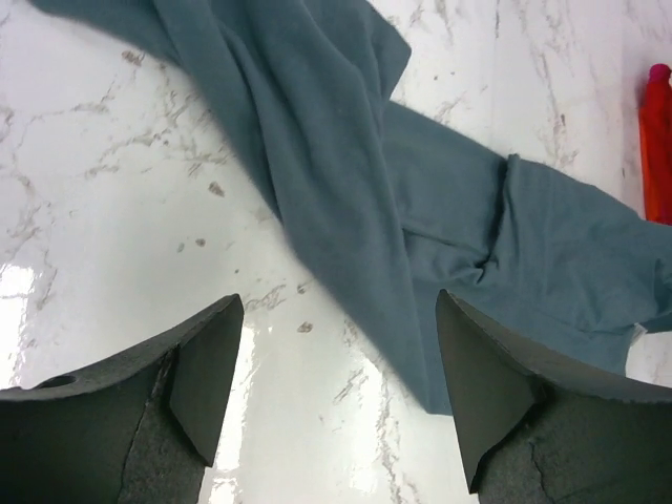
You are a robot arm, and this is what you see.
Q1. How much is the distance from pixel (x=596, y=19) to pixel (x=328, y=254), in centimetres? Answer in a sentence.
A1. The direct distance between pixel (x=596, y=19) and pixel (x=328, y=254) works out to 49.4 centimetres.

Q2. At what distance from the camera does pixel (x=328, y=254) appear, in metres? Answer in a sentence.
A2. The estimated depth of pixel (x=328, y=254) from the camera is 0.249 metres.

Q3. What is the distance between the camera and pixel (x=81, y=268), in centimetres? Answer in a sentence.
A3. The distance between the lens and pixel (x=81, y=268) is 21.1 centimetres.

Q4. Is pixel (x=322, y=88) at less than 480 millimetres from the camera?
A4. Yes.

